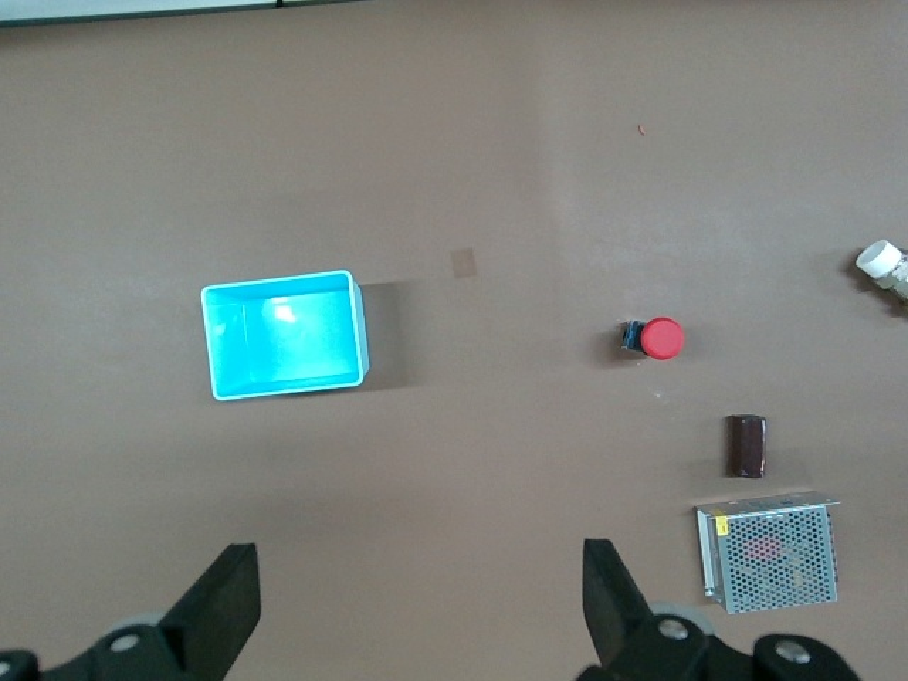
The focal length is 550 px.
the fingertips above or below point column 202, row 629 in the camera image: above
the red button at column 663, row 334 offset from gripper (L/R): 8 inches to the right
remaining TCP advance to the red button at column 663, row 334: 14 inches
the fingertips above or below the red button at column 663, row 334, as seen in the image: below
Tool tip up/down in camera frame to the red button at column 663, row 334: up
